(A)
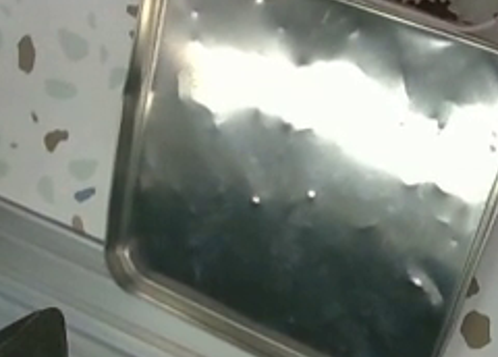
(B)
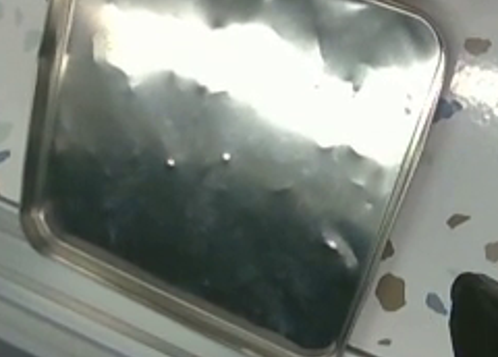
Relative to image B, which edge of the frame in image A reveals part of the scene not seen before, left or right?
left
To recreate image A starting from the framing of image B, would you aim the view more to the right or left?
left
